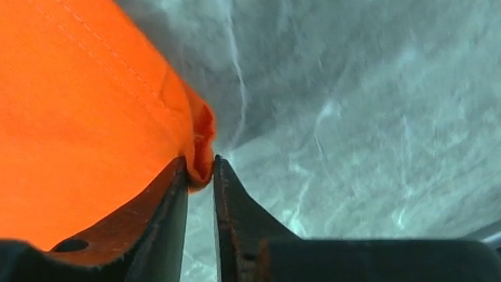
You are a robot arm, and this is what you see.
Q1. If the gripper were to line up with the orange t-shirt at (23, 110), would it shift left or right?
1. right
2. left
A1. 2

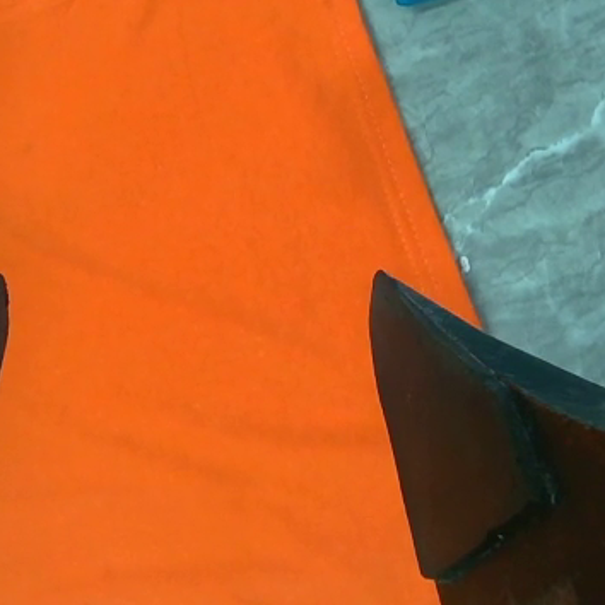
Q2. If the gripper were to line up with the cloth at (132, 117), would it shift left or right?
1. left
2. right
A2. 1

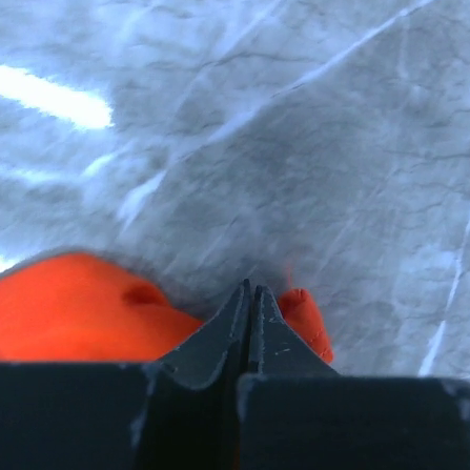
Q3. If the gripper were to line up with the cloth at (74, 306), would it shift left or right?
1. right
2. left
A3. 2

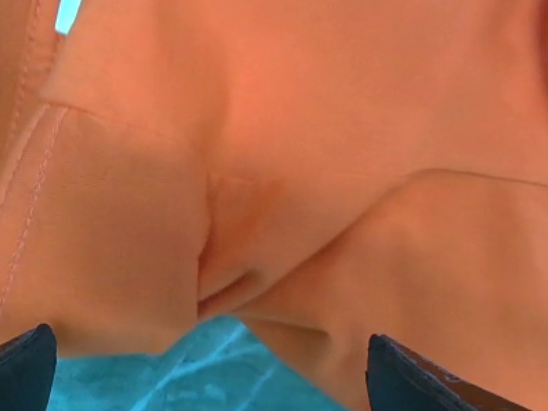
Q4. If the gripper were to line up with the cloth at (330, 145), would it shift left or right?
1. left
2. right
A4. 2

